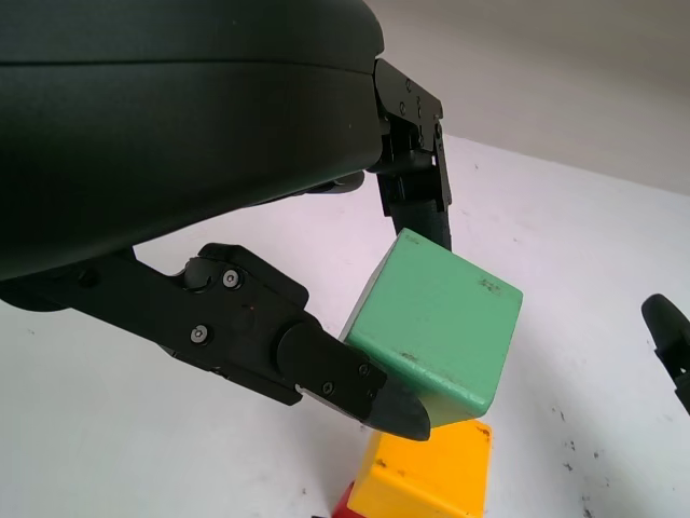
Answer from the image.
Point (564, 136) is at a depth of 58 centimetres.
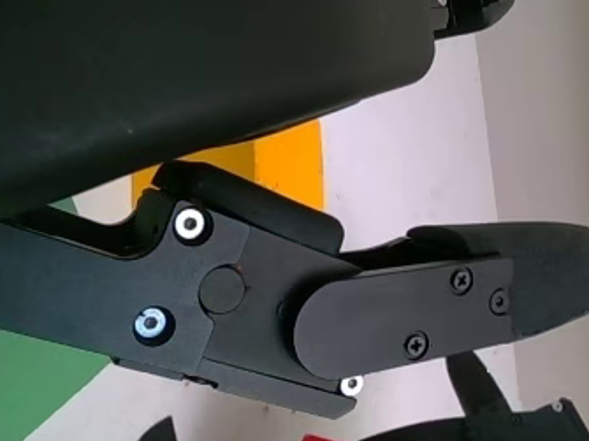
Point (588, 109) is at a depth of 58 centimetres.
